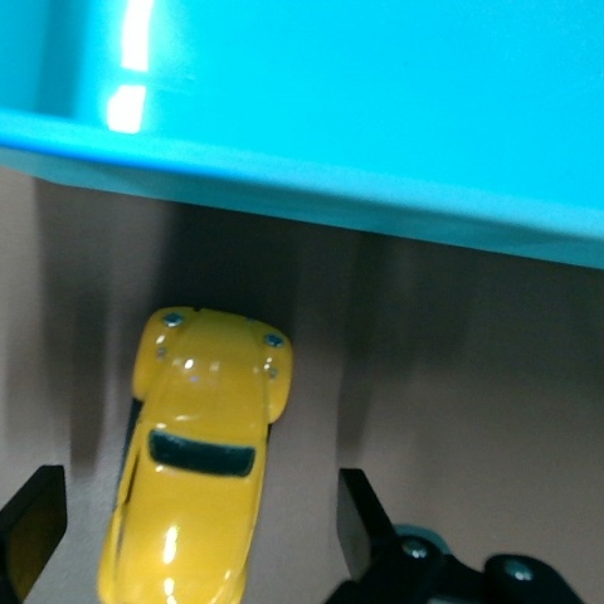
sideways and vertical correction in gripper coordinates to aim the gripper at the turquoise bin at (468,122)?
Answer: 3.5 inches right, then 4.8 inches up
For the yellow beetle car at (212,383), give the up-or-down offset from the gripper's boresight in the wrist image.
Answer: 1.6 inches up
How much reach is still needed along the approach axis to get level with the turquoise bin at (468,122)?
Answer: 0.6 inches
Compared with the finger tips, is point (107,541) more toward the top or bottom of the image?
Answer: bottom
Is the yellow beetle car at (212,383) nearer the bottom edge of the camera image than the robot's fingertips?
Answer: no
